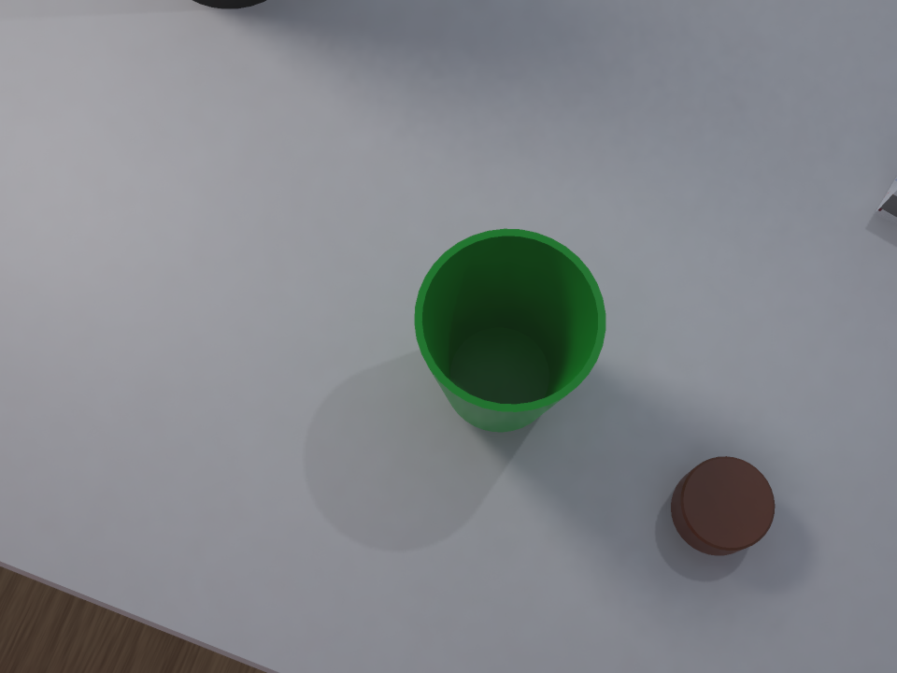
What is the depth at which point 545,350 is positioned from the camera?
51.3 cm

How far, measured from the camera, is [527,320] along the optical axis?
1.659ft

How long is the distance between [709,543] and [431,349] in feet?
0.472

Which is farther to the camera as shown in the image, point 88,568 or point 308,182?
point 308,182

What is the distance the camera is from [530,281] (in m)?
0.472

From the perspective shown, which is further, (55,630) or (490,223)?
(55,630)

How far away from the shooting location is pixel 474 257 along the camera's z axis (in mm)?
451

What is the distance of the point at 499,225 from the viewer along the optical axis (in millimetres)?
539

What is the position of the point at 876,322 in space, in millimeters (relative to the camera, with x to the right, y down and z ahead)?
(198, -6, 526)

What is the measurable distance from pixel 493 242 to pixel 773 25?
226mm

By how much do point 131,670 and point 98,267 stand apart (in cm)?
97.3

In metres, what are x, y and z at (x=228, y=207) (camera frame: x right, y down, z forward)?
(-0.105, -0.061, 0.541)

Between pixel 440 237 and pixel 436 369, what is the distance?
127 mm

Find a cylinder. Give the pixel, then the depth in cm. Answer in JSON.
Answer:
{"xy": [722, 506], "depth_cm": 47.8}

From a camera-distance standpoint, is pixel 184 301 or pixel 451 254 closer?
pixel 451 254

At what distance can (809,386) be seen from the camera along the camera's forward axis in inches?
20.37

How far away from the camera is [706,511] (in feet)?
1.566

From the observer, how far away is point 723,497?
0.479m
